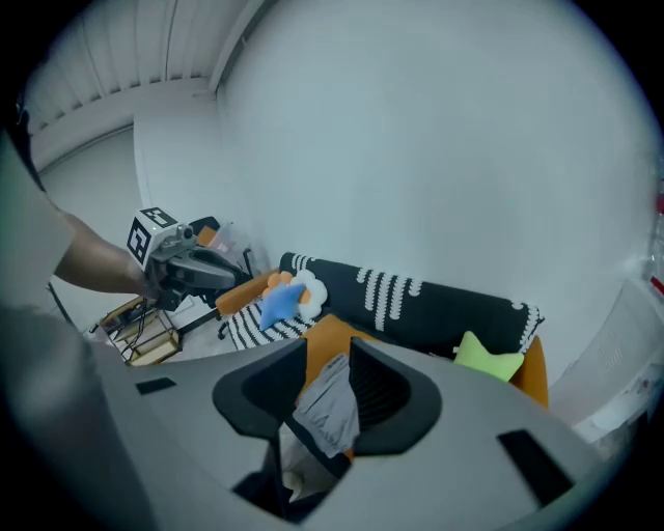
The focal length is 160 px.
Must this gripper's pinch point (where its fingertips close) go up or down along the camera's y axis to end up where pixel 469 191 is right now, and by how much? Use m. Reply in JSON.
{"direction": "up", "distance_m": 0.292}

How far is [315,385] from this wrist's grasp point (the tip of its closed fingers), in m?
0.479

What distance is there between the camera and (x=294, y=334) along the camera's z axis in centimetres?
80.4

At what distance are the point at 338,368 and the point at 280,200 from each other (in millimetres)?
1136

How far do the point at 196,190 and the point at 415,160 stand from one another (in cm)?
205.8

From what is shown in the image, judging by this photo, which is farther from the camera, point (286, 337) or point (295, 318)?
point (295, 318)

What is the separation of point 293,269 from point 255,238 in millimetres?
844

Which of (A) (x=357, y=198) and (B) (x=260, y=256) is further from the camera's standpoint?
(B) (x=260, y=256)

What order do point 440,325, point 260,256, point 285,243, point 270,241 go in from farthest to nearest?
1. point 260,256
2. point 270,241
3. point 285,243
4. point 440,325

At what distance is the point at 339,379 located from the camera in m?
0.434

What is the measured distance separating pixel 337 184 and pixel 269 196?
74.3 cm

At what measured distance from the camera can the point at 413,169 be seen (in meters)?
0.492

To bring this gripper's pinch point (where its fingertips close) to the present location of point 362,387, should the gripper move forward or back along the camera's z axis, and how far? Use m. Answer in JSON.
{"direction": "back", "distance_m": 0.025}

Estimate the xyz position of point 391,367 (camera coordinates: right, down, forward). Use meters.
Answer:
(0.027, 0.047, 0.060)

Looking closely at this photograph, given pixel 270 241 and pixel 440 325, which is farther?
pixel 270 241

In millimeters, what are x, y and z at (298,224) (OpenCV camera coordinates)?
(-234, -271, 1074)

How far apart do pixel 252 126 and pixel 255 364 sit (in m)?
1.707

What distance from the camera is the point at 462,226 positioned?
0.458 metres

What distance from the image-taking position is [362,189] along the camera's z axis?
2.195 feet

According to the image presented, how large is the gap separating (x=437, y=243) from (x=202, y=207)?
214.0 centimetres

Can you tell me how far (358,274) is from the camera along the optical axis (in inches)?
32.04

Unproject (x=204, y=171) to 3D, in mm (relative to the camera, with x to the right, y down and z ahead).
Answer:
(-1420, -1026, 1327)

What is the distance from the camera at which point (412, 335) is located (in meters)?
0.618

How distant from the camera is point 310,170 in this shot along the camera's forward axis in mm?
824

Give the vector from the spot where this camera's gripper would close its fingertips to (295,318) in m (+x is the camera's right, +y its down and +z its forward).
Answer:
(-0.217, 0.291, 0.814)

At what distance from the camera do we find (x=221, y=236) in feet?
4.177

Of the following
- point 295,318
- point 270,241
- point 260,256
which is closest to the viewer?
point 295,318
